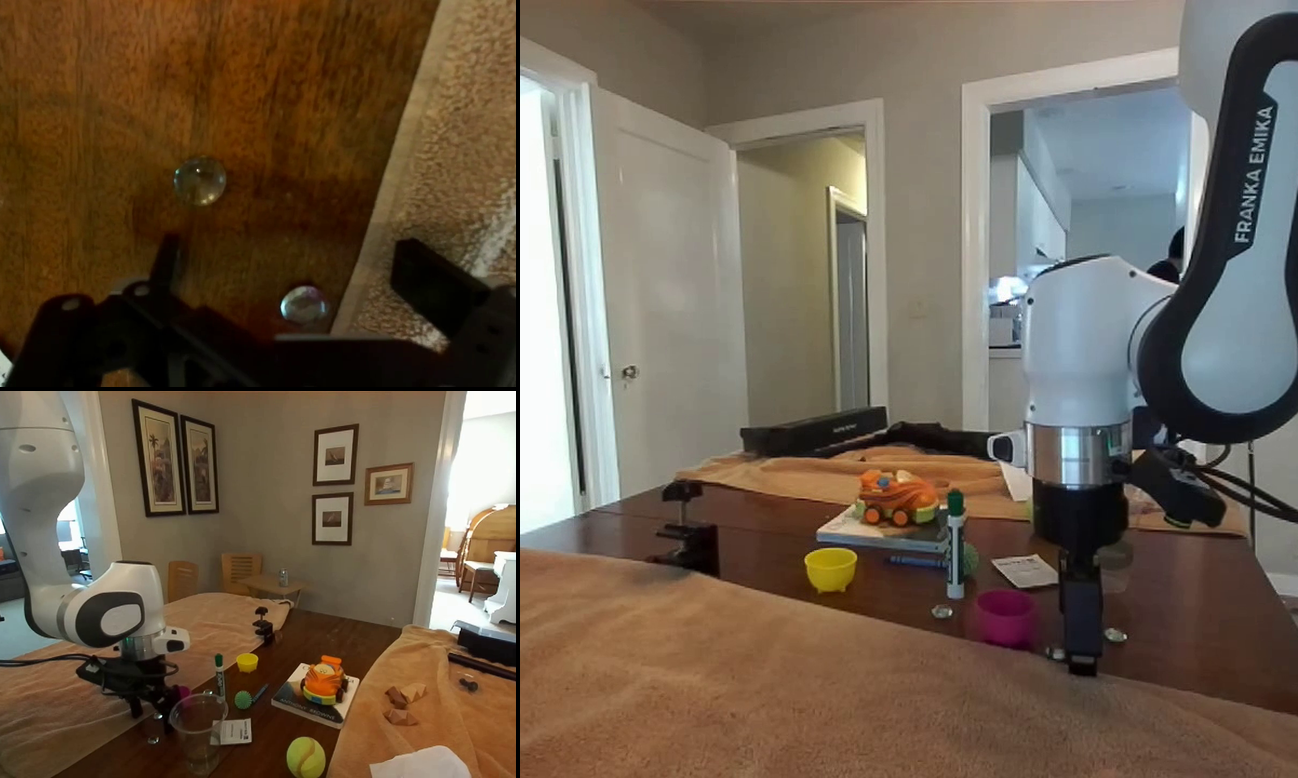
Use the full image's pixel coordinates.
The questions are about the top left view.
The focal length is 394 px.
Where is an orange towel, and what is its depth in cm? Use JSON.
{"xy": [488, 107], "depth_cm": 13.6}
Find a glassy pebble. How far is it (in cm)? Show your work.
Pixel: (304, 304)
Edges: (282, 315), (323, 296)
Span in pixels = √((323 - 282)² + (315 - 296)²) = 45 px
Actual span ≈ 1.9 cm
Depth = focal length · actual span / span in pixels = 394 · 1.9 / 45 = 16.6 cm
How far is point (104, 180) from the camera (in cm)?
15.1
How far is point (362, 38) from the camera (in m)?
0.13
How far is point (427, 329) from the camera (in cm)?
16.1
